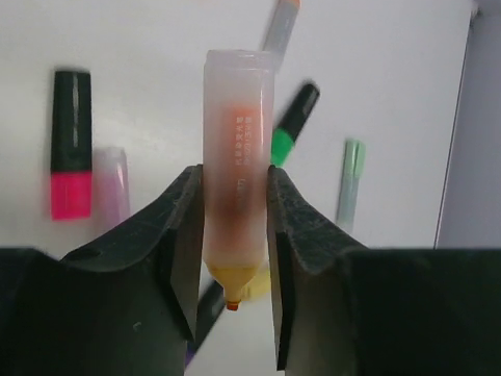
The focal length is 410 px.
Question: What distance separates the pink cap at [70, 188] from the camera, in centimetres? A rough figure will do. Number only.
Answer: 28

